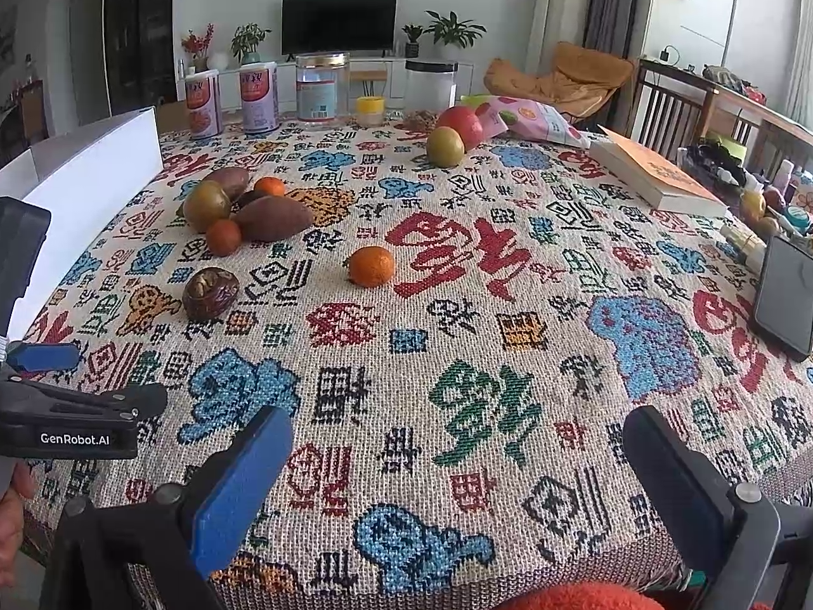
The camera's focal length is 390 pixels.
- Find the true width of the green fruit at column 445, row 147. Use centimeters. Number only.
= 4.7
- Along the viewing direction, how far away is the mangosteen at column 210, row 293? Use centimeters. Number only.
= 22.5
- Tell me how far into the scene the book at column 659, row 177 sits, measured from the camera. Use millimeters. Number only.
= 448
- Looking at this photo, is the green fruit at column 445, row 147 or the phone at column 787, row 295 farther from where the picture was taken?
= green fruit
